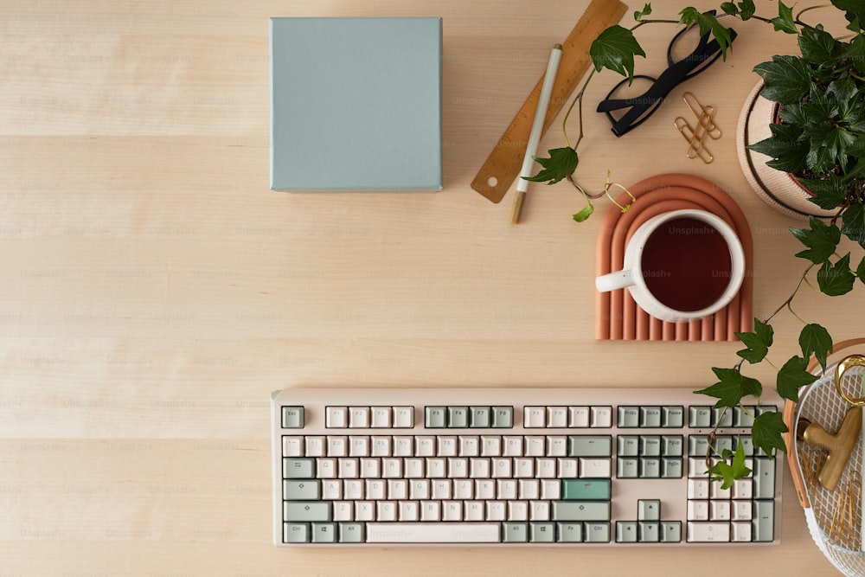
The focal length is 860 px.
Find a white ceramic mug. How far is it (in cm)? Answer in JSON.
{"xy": [682, 267], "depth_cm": 74.9}
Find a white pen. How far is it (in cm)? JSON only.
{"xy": [536, 131], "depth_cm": 74.9}
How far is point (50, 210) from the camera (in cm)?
76.9
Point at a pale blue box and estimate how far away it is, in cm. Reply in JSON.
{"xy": [356, 104], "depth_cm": 71.3}
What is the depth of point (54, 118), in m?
0.766
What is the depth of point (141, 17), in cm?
76.1
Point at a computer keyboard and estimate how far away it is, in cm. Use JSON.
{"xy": [514, 468], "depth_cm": 74.3}
